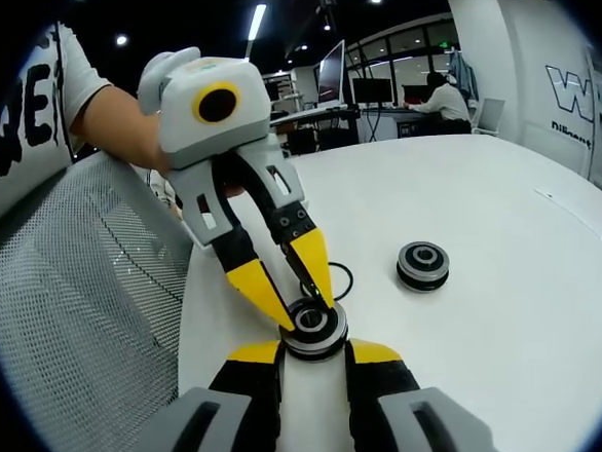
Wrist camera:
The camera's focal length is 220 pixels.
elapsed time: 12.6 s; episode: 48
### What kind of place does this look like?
An office or workspace

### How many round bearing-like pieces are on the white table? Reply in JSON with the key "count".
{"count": 2}

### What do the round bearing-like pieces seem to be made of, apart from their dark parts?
Shiny metal

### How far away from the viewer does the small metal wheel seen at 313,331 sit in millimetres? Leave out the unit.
111

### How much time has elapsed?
12.6 s

